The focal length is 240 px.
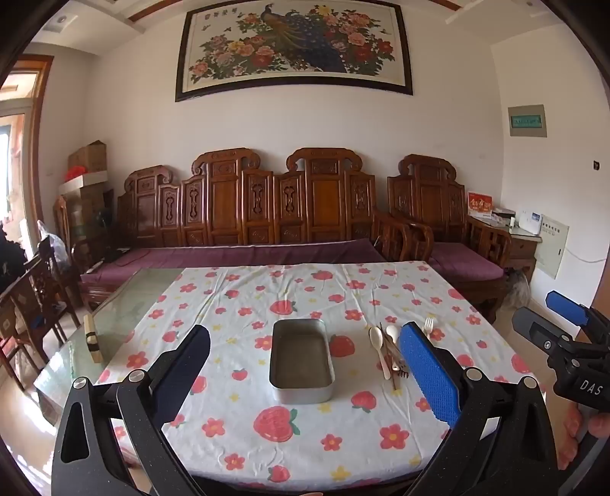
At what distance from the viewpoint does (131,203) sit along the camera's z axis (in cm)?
152.1

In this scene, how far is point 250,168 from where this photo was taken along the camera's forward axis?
150.2cm

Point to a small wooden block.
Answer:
[94,339]

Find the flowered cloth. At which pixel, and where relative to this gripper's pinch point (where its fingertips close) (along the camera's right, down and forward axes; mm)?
[305,432], offset (1, 263, 196)

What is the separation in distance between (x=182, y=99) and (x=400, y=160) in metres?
1.730

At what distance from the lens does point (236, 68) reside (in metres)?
1.230

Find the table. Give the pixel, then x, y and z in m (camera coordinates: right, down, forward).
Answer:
(125, 306), at (-0.647, 0.168, 0.655)

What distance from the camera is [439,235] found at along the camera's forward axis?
156.5cm

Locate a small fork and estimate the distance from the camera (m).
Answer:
[429, 327], 0.563 m

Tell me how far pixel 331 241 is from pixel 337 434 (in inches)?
52.82

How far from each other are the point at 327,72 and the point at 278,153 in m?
0.718

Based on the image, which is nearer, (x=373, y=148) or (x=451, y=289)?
(x=451, y=289)

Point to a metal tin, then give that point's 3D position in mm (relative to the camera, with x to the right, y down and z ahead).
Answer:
(301, 360), at (-6, 226, 494)

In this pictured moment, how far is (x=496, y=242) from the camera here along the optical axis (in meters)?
1.181

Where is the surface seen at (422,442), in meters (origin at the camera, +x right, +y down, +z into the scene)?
(0.205, 0.317, 0.275)

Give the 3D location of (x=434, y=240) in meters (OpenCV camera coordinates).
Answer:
(0.978, -0.145, 1.573)

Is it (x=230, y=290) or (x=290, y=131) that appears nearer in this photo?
(x=230, y=290)

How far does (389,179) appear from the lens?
1.526 meters

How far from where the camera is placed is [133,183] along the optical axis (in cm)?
148.5

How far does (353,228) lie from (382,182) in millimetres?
414

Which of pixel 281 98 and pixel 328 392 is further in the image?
pixel 281 98

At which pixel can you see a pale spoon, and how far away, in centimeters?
(377,344), 52.6 centimeters

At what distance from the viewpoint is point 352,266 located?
3.136 feet
